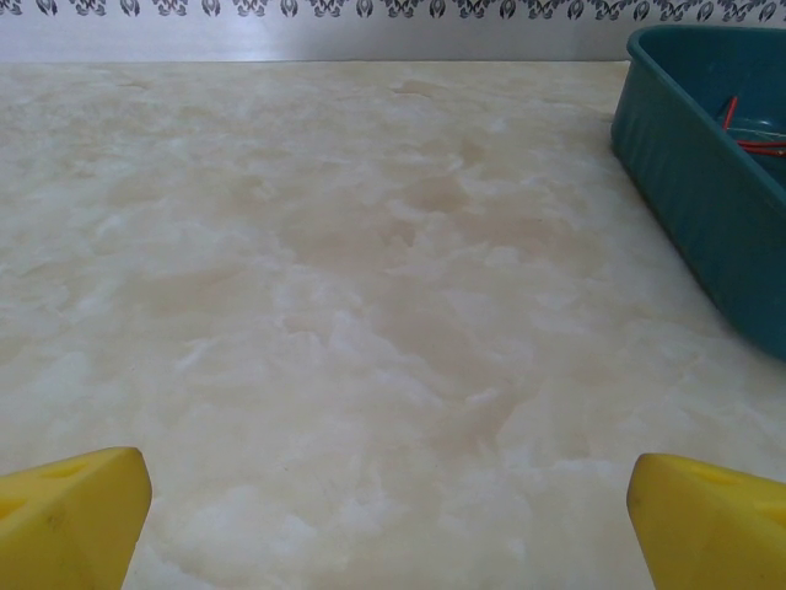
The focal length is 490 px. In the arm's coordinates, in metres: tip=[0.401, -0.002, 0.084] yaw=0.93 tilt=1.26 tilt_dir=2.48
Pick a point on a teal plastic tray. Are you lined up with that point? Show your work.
Teal plastic tray: at (716, 197)
Where the gripper would land if it went straight down: (372, 583)
Offset right in the picture ≈ 0.147 m
Offset up in the picture ≈ 0.142 m
Picture right, in the arm's axes = (cos(yaw), sin(yaw)) = (cos(0.93), sin(0.93)) = (0.598, 0.802)
Picture up, in the arm's axes = (-sin(yaw), cos(yaw)) = (-0.802, 0.598)
Move = offset right × picture right + offset up × picture up = 0.147 × (0.598, 0.802) + 0.142 × (-0.802, 0.598) = (-0.026, 0.203) m
Goal = tip + move = (0.401, -0.002) + (-0.026, 0.203) = (0.375, 0.201) m
Distance to move = √((-0.026)² + 0.203²) = 0.205 m
Lined up (within 0.02 m)? 0.205 ≥ 0.02, so no
